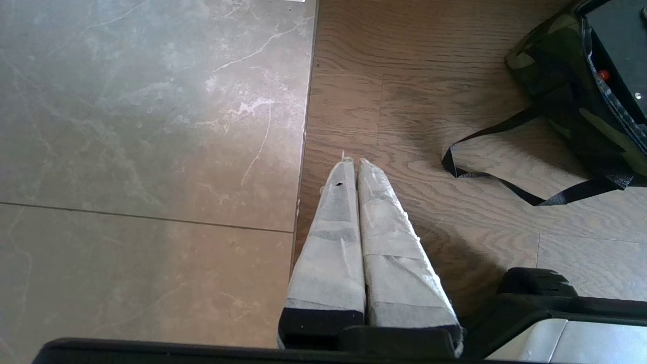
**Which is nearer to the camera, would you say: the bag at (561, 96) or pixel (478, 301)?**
That's the bag at (561, 96).

